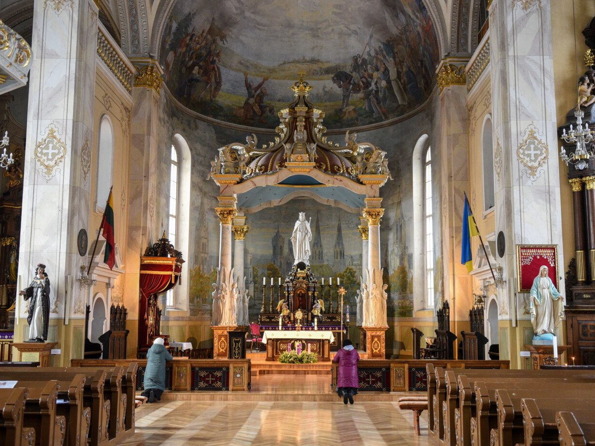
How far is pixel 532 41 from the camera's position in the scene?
40.1 ft

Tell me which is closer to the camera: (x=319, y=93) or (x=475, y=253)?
(x=475, y=253)

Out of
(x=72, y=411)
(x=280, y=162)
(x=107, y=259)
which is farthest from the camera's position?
(x=280, y=162)

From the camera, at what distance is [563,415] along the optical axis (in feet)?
14.2

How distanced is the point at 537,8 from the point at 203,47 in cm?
1296

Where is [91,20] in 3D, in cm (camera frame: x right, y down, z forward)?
(-436, -427, 1381)

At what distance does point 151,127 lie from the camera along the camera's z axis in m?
18.9

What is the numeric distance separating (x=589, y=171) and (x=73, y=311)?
34.2 ft

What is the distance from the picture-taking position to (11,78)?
20.5ft

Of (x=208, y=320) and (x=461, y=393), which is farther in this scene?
(x=208, y=320)

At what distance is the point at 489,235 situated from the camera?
15584 millimetres

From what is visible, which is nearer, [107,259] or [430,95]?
[107,259]

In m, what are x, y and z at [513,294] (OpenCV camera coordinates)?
(3.86, 1.27, 11.51)

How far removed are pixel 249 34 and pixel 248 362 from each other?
46.8 feet

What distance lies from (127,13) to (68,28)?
507 centimetres

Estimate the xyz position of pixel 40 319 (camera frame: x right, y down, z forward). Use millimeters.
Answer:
(-4608, 1720, 11691)

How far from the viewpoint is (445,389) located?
8029 mm

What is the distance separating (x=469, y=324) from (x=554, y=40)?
7.70 m

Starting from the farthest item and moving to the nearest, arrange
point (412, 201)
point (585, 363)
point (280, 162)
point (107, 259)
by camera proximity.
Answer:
1. point (412, 201)
2. point (280, 162)
3. point (107, 259)
4. point (585, 363)

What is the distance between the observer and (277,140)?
19103 mm

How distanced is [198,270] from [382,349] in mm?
7694

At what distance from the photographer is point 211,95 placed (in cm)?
2380

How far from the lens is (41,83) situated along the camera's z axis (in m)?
13.1
